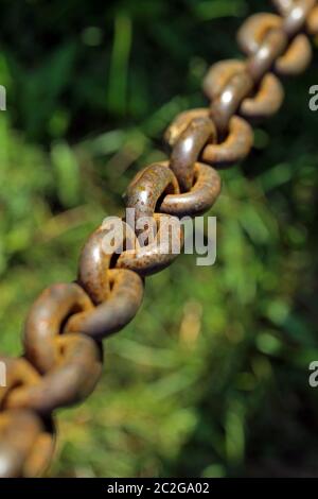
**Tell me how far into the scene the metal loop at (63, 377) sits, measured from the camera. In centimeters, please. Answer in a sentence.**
The metal loop at (63, 377) is at a depth of 47.0 cm.

